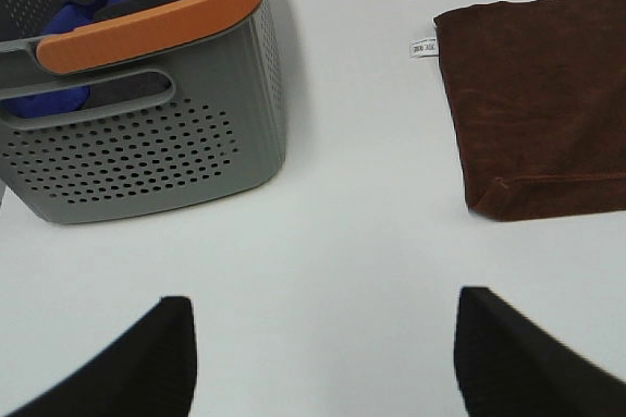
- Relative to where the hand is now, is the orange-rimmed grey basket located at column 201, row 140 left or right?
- Left
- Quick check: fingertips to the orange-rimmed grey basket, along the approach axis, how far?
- 30.8 cm
